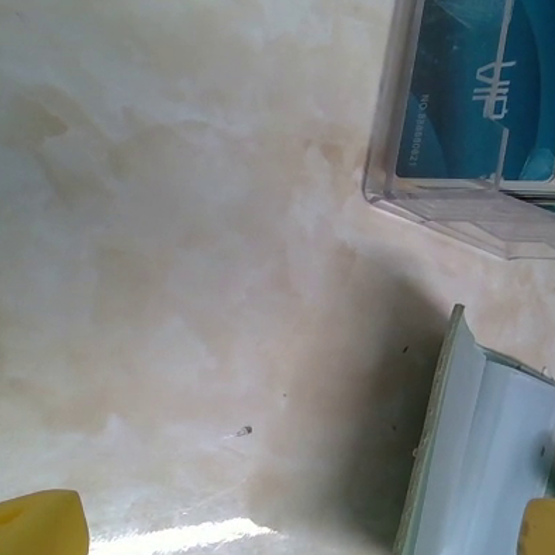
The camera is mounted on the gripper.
Prompt: 30 centimetres forward along the gripper axis — would that still leave it short of the blue card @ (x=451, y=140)? Answer in JSON.
Response: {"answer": false}

Prompt: If the jaws kept going straight ahead, would they pass within 3 centimetres of the blue card? Answer in JSON.
Response: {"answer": false}

